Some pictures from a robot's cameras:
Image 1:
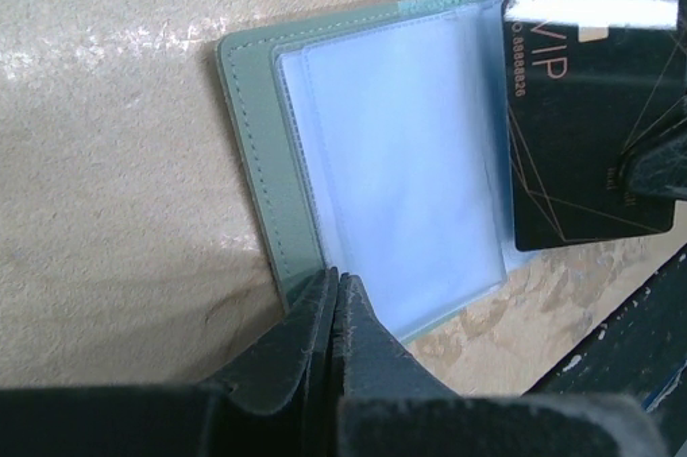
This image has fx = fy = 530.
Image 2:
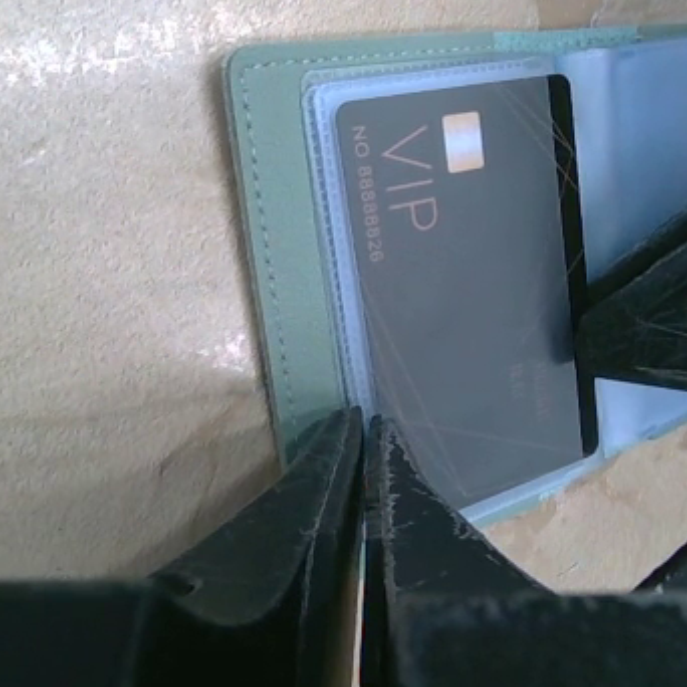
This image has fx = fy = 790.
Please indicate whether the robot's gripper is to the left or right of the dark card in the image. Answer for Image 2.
left
